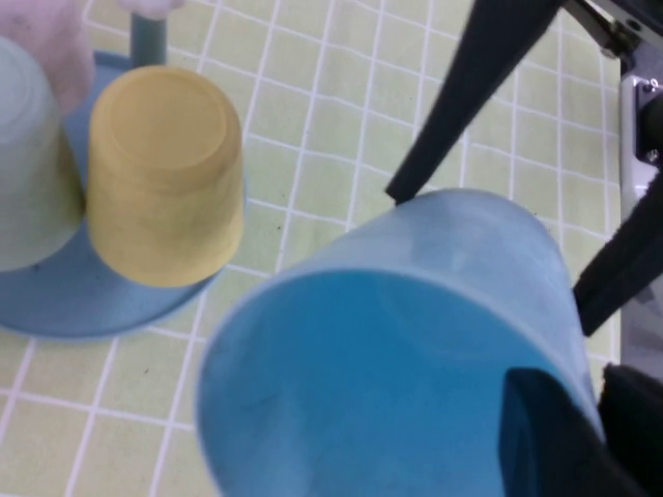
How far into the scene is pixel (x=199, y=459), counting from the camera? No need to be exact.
351 millimetres.
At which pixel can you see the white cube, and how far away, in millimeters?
Can't see any white cube.
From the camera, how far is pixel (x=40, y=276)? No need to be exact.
369 millimetres.
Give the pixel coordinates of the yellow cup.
(x=167, y=176)
